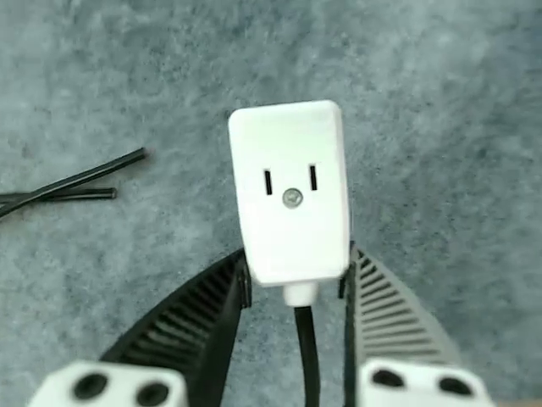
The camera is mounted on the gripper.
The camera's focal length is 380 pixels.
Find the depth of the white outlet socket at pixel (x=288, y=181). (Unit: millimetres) Around 111 millimetres.
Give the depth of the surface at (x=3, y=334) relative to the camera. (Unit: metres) Around 0.196 metres.
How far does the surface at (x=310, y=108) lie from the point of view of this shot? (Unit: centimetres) Around 10.8 centimetres.
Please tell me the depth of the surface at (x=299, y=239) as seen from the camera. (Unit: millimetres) Around 114 millimetres.
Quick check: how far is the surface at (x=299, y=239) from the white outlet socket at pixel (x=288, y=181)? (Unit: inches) Around 0.7 inches.
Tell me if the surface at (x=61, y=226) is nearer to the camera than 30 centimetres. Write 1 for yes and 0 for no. 1
